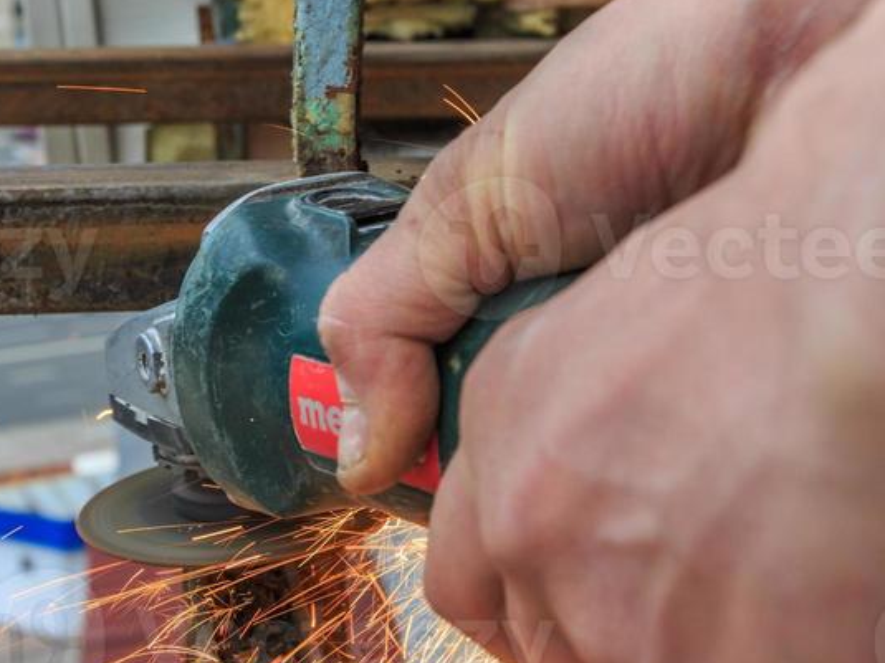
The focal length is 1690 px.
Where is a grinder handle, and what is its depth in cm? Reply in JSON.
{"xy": [475, 344], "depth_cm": 39.4}
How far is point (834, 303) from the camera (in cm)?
27.0
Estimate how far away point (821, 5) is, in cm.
39.2
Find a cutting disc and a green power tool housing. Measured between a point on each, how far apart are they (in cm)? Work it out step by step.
Cutting disc: pixel (181, 523), depth ≈ 53.3 cm
Green power tool housing: pixel (272, 354), depth ≈ 45.8 cm
Difference in the image plane ≈ 6.5 cm
Depth difference = 53.3 − 45.8 = 7.5 cm
Total distance = √(difference in the image plane² + depth difference²) = √(6.5² + 7.5²) = 9.9 cm
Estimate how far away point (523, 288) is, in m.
0.39
